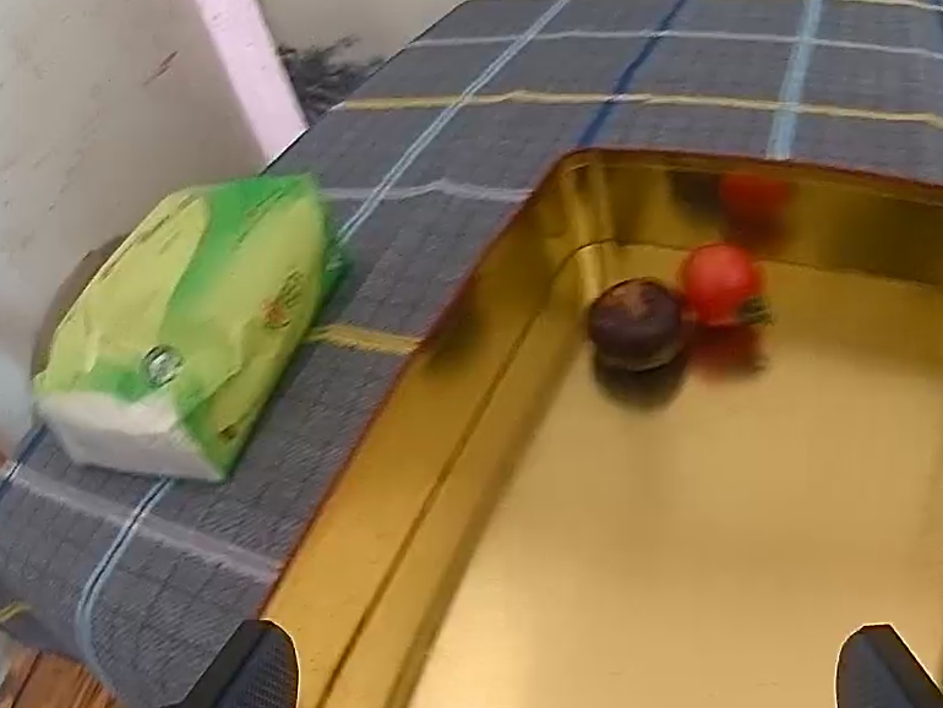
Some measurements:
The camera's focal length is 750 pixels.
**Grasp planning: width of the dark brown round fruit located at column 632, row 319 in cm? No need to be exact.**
3 cm.

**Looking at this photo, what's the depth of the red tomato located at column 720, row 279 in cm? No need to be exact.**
26 cm.

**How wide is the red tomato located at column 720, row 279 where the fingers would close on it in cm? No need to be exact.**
3 cm.

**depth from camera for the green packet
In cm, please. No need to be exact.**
26 cm.

